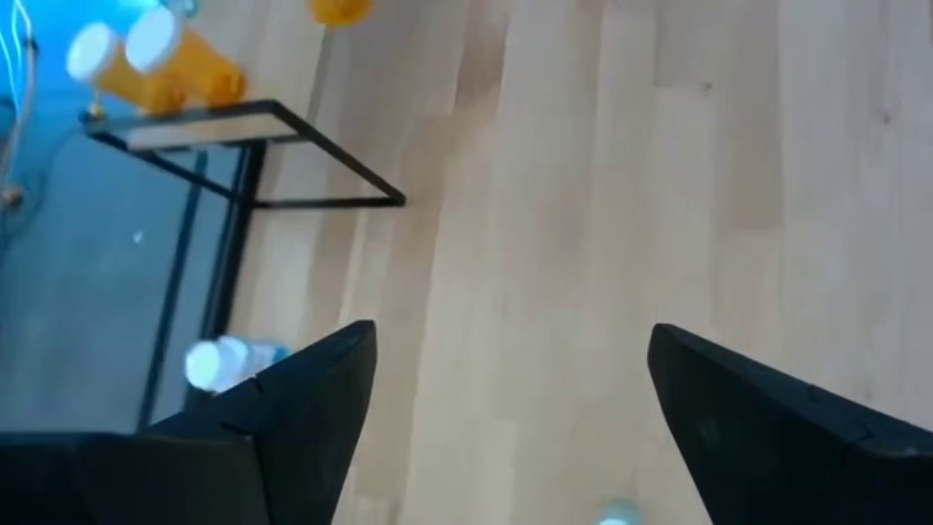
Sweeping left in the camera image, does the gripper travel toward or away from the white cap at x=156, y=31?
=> Toward.
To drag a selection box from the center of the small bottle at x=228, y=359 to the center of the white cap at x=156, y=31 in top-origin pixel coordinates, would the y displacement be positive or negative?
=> Negative.
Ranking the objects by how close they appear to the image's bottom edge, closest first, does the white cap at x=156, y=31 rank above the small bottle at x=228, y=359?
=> No.
